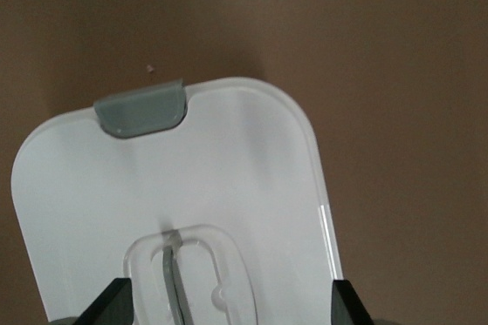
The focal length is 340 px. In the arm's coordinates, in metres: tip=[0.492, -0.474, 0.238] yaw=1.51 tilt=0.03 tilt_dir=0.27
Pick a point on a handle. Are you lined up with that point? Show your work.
Handle: at (179, 302)
Going straight down, the gripper lands at: (238, 238)
Error right in the image ≈ -0.047 m
Error up in the image ≈ -0.051 m
Image right, in the arm's axes = (cos(yaw), sin(yaw)) = (cos(1.51), sin(1.51)) = (0.061, 0.998)
Image up, in the arm's axes = (-sin(yaw), cos(yaw)) = (-0.998, 0.061)
Move = error right × image right + error up × image up = -0.047 × (0.061, 0.998) + (-0.051) × (-0.998, 0.061) = (0.048, -0.050) m
New position = tip + move = (0.492, -0.474) + (0.048, -0.050) = (0.540, -0.524) m
Distance to move = √(0.048² + (-0.050)²) = 0.069 m
Lined up (within 0.02 m)? 0.069 ≥ 0.02, so no
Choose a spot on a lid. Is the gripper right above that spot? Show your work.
Lid: at (233, 166)
Going straight down, the gripper lands at: (238, 238)
Error right in the image ≈ -0.002 m
Error up in the image ≈ 0.055 m
Image right, in the arm's axes = (cos(yaw), sin(yaw)) = (cos(1.51), sin(1.51)) = (0.061, 0.998)
Image up, in the arm's axes = (-sin(yaw), cos(yaw)) = (-0.998, 0.061)
Move = error right × image right + error up × image up = -0.002 × (0.061, 0.998) + 0.055 × (-0.998, 0.061) = (-0.055, 0.001) m
New position = tip + move = (0.492, -0.474) + (-0.055, 0.001) = (0.437, -0.473) m
Distance to move = √((-0.055)² + 0.001²) = 0.055 m
Lined up (within 0.02 m)? 0.055 ≥ 0.02, so no
